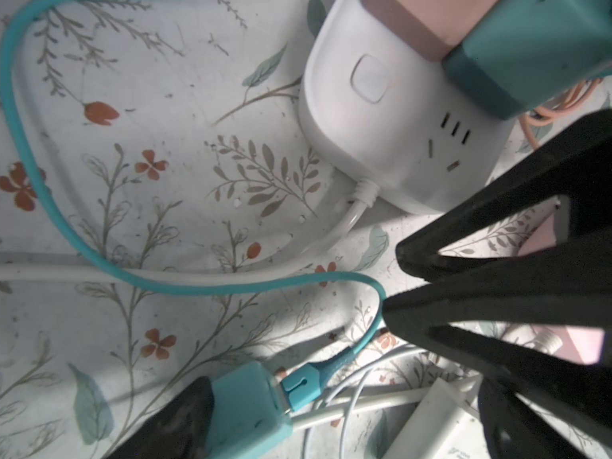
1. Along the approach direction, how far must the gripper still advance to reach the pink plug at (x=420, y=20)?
~6.2 centimetres.
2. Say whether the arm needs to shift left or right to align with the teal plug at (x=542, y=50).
Right.
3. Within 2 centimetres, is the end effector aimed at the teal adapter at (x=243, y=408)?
No.
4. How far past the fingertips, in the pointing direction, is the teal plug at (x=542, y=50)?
~4.5 centimetres.
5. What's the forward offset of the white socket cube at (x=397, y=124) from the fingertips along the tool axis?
~6.2 centimetres.
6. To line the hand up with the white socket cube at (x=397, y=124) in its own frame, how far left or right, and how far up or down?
Right 2.4 centimetres and up 7.7 centimetres.
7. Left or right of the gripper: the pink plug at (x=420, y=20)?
Right.
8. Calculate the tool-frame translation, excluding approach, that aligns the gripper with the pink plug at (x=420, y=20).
Right 3.0 centimetres and up 11.0 centimetres.
